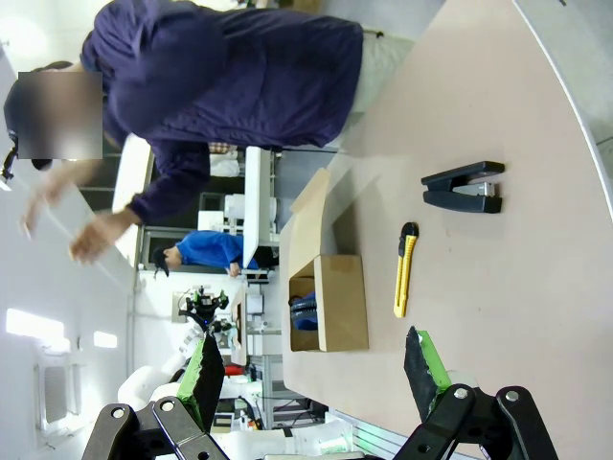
Give me the range from the camera to the spot at 72,268.
Around 3.03 m
Give me the range from the camera to the spot at 117,201.
Around 6.02 m
Give me the range from the camera to the spot at 128,360.
Around 5.06 m
Give me the range from the camera to the spot at 47,245.
Around 2.47 m
Give me the range from the camera to the spot at 546,188.
Around 0.28 m
Give me the range from the camera to the spot at 425,209.
Around 0.48 m
